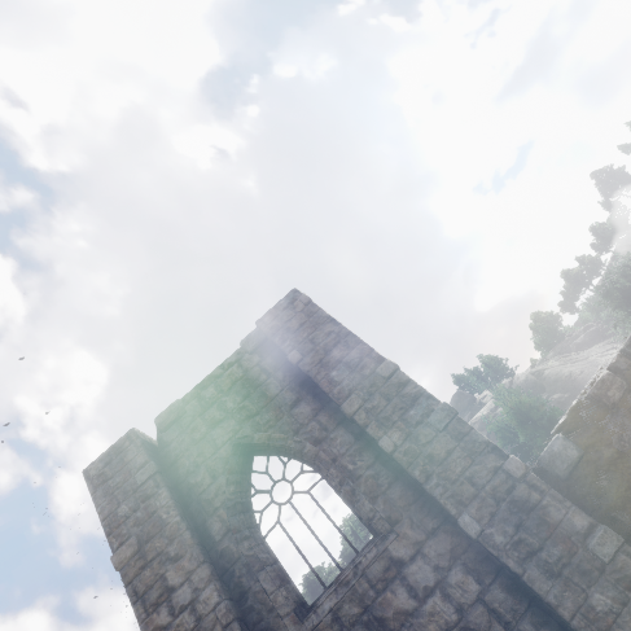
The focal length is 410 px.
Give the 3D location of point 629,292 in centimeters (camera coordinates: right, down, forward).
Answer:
(2889, -210, 3818)

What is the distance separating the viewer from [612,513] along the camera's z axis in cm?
614

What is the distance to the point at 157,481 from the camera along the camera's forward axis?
808 cm

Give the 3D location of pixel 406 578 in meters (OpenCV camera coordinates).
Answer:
(1.35, 3.94, 6.37)

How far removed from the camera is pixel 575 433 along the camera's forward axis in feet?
22.4

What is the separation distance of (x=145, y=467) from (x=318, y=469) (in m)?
3.40

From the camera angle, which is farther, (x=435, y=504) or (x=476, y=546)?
(x=435, y=504)

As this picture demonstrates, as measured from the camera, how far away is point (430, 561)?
21.0 ft

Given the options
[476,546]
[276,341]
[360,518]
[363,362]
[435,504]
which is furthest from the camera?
[276,341]

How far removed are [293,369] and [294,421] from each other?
1.17 metres

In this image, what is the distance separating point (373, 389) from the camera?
791cm

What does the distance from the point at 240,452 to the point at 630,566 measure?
628 cm

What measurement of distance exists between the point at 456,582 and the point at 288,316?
5.73 metres

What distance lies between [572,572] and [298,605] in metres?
4.01

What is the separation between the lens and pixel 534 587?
5.66 m

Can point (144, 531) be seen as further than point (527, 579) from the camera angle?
Yes

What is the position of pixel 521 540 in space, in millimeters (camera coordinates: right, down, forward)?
(2900, 3185, 5980)

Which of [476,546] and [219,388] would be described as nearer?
[476,546]

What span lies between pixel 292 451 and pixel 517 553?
4053 millimetres

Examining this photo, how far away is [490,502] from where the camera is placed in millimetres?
6349

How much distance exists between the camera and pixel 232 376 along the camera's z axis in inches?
370

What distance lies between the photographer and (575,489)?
21.0ft

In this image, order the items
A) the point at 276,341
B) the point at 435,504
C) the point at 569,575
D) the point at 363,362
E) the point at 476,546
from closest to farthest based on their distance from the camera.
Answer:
the point at 569,575
the point at 476,546
the point at 435,504
the point at 363,362
the point at 276,341
